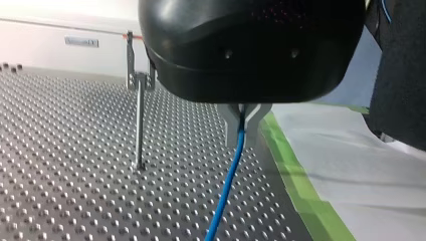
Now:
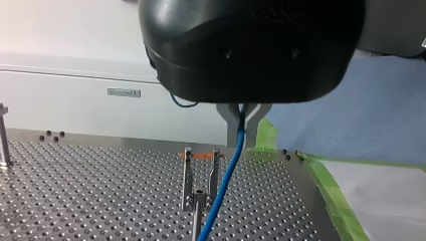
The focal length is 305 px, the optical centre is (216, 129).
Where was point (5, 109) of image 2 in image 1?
out of view
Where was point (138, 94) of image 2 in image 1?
[96, 44]
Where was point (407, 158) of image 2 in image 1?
[339, 102]
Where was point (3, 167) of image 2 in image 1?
out of view
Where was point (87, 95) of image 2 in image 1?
[45, 44]
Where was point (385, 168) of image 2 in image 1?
[317, 106]
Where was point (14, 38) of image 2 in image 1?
out of view
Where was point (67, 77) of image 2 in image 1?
[23, 24]
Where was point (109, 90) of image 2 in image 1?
[66, 39]
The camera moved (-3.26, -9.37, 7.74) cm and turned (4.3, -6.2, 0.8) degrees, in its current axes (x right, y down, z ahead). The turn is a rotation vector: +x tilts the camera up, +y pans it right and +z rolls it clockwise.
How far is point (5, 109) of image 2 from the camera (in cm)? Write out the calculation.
Match in image 1: out of view, so can't triangulate
Depth ≈ 49.2 cm
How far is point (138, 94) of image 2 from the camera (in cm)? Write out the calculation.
Match in image 1: (96, 44)
Lens distortion: small
Without the rotation = (96, 44) rotated by (-4.3, 6.2, -0.8) degrees = (133, 72)
Parallax in y = 72 − 94 = -22 px
Pixels from centre = 72 − 129 = -57 px
Depth = (focal length × move down − pixels from centre × move ahead) ÷ parallax = (305 × (-9.37) − (-57) × 7.74) ÷ (-22) = (-2857.85 − (-441.18)) ÷ (-22) = -2416.67 ÷ (-22) = 109.8 cm
